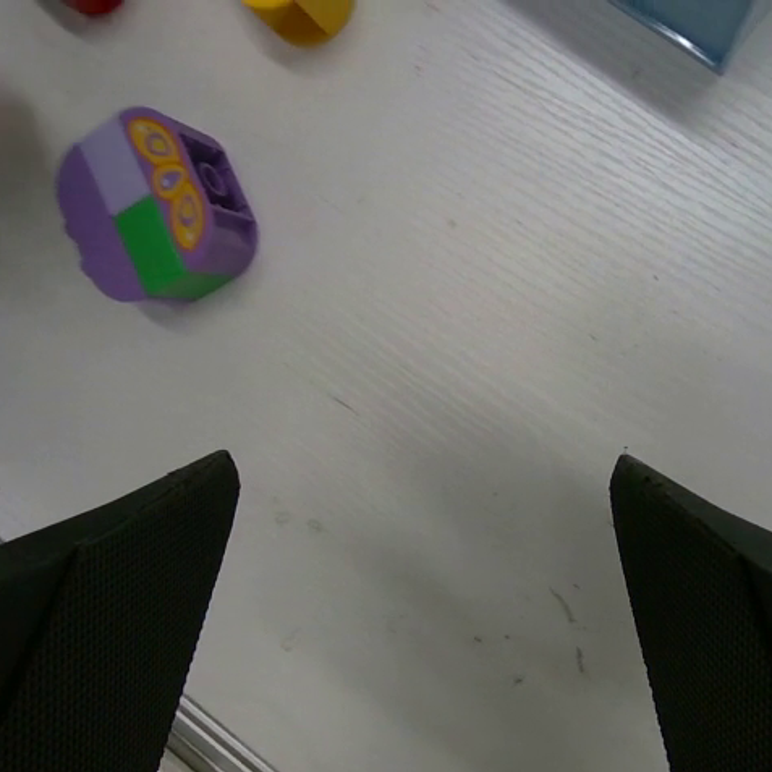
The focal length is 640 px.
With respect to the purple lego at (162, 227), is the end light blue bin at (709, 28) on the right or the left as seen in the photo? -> right
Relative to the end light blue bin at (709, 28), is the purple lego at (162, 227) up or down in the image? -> down
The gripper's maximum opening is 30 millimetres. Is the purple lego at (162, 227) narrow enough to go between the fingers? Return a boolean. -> False
